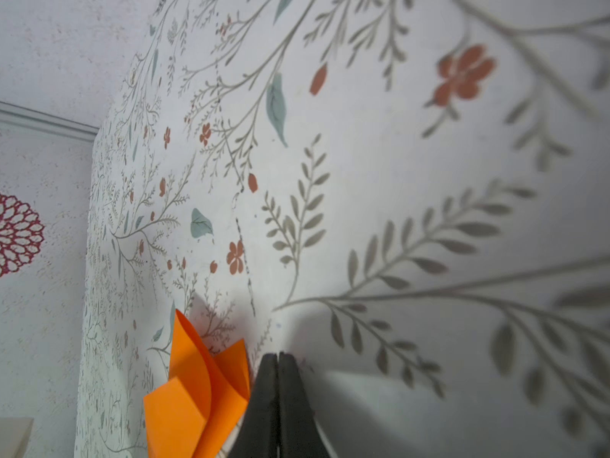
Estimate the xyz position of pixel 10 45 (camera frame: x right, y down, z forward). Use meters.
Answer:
(-0.439, -0.255, 0.331)

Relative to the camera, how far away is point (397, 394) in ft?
0.241

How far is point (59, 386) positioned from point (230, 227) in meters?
0.748

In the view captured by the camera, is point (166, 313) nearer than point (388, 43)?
No

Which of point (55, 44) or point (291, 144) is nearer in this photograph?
point (291, 144)

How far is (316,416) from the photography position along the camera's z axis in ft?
0.299

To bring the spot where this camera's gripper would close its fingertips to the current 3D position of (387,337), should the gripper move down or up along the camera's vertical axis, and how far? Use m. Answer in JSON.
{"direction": "up", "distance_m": 0.020}

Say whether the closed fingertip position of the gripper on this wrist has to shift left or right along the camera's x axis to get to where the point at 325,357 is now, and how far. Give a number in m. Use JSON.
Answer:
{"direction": "right", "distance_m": 0.017}

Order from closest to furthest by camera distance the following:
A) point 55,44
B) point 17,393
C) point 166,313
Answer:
point 166,313 < point 55,44 < point 17,393

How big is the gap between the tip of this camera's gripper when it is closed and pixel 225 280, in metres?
0.056

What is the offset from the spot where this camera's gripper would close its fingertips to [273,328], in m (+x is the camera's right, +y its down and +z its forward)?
(-0.003, -0.009, 0.012)

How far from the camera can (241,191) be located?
0.418 feet

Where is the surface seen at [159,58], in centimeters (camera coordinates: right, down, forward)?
(-14.1, -15.4, 23.0)

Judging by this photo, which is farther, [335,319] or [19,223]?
[19,223]

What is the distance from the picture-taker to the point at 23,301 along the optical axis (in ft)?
1.641

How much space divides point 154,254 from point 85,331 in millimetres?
465

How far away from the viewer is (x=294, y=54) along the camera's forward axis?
0.105m

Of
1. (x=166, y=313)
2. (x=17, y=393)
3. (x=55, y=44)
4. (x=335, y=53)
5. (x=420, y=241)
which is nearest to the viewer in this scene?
(x=420, y=241)

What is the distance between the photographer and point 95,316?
0.411 meters

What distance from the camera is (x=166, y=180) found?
0.665 feet

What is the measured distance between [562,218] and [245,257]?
0.105 meters

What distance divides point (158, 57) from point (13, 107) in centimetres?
53.6

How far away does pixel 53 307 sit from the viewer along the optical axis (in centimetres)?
53.6

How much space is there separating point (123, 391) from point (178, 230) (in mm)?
216

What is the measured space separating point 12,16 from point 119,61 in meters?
0.121

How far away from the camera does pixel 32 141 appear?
51.6 centimetres

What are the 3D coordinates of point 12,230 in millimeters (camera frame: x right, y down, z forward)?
(-634, 4, 490)
